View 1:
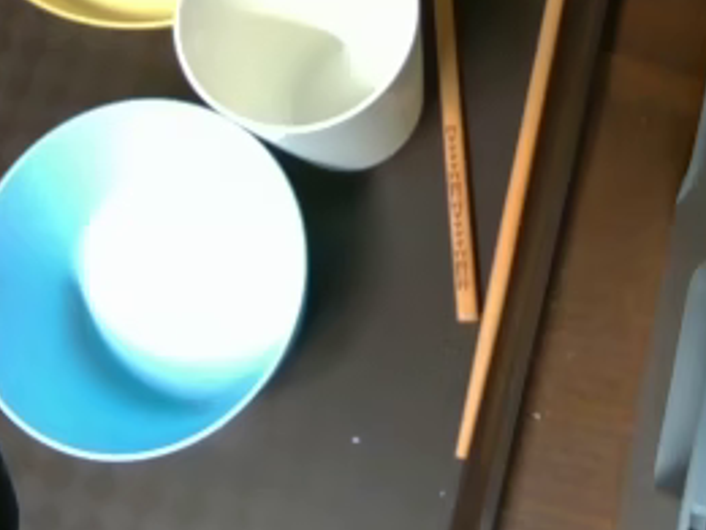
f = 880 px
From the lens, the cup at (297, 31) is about 33 centimeters away.
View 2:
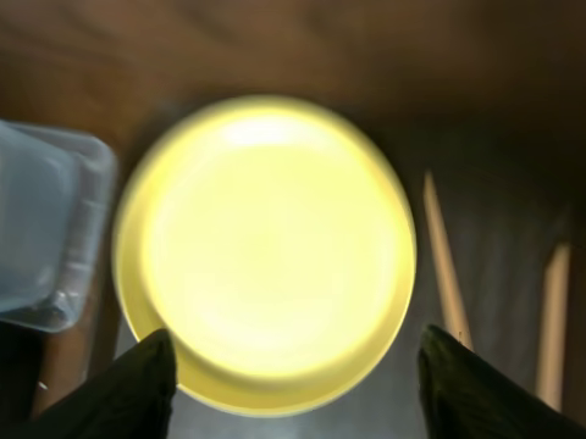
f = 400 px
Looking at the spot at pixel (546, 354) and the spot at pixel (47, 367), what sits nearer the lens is the spot at pixel (546, 354).
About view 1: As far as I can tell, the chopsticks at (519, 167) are 32 centimeters from the camera.
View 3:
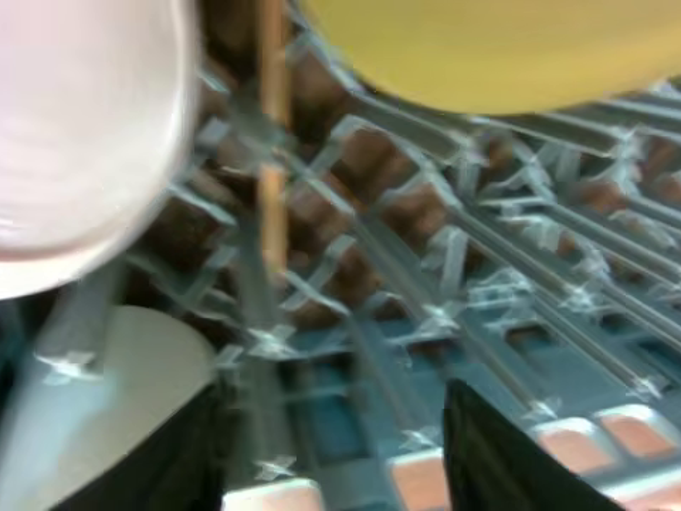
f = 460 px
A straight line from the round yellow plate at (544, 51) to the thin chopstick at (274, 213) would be 12 centimeters long.
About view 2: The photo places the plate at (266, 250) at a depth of 26 centimeters.
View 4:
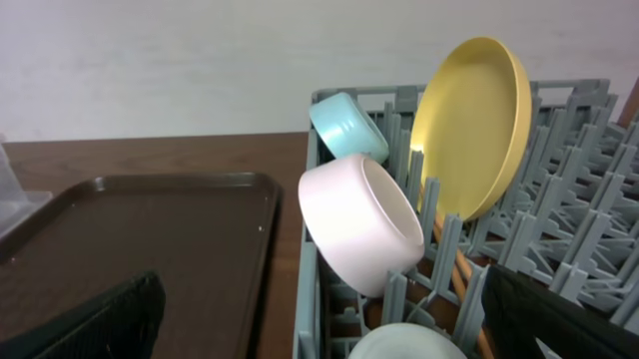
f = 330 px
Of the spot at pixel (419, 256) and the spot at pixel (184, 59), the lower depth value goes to the spot at pixel (419, 256).
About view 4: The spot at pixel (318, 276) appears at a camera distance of 21 centimeters.
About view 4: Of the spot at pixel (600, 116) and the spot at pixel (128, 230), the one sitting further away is the spot at pixel (600, 116).
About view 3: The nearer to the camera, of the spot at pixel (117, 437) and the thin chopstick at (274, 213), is the spot at pixel (117, 437).
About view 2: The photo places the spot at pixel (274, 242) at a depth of 26 centimeters.
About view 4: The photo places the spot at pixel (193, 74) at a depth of 57 centimeters.
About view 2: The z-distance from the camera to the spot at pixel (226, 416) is 25 centimeters.
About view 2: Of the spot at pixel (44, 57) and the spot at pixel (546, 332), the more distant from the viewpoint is the spot at pixel (44, 57).
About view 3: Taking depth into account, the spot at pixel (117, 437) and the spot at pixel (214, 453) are 8 centimeters apart.
